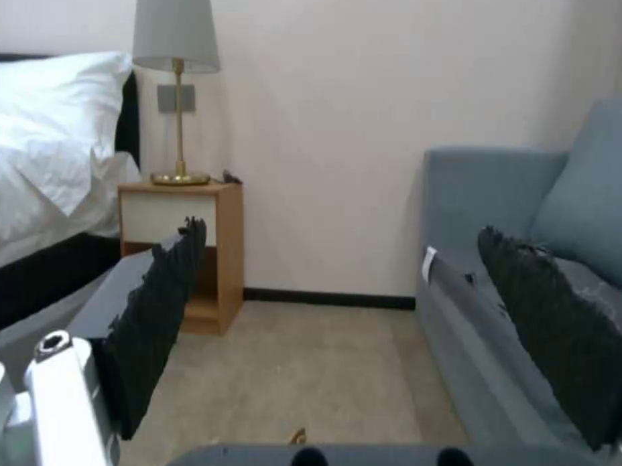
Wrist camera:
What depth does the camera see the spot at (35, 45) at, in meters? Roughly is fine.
approx. 1.5 m
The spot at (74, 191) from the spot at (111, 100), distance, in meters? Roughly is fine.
approx. 0.5 m
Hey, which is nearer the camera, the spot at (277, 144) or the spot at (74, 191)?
the spot at (74, 191)
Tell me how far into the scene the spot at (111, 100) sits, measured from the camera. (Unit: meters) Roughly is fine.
approx. 1.4 m
